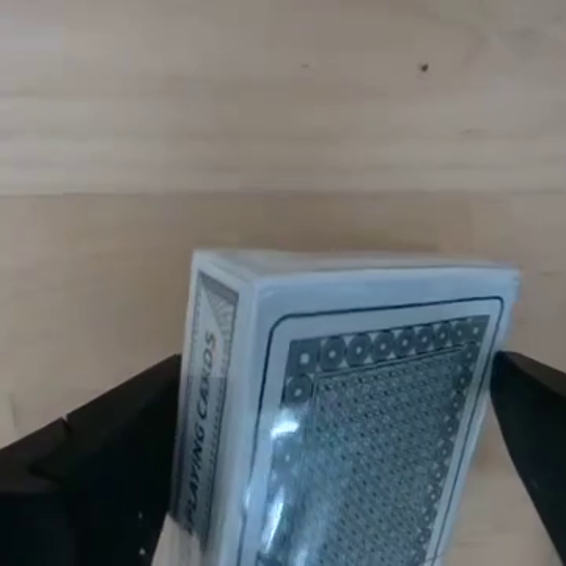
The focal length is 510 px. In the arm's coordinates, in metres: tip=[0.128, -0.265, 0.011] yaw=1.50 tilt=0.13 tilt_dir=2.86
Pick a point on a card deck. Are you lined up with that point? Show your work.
Card deck: at (346, 392)
Where the gripper would land: (341, 372)
Offset right in the picture ≈ -0.001 m
Offset up in the picture ≈ 0.006 m, ignoring height (the point only appears below the landing spot because of the viewpoint)
Picture right, in the arm's axes = (cos(yaw), sin(yaw)) = (cos(1.50), sin(1.50)) = (0.071, 0.997)
Picture up, in the arm's axes = (-sin(yaw), cos(yaw)) = (-0.997, 0.071)
Move = offset right * picture right + offset up * picture up = -0.001 * (0.071, 0.997) + 0.006 * (-0.997, 0.071) = (-0.006, -0.001) m
Goal = tip + move = (0.128, -0.265) + (-0.006, -0.001) = (0.122, -0.266) m
Length of the move = sqrt((-0.006)^2 + (-0.001)^2) = 0.006 m
Lined up (within 0.02 m)? 0.006 < 0.02, so yes
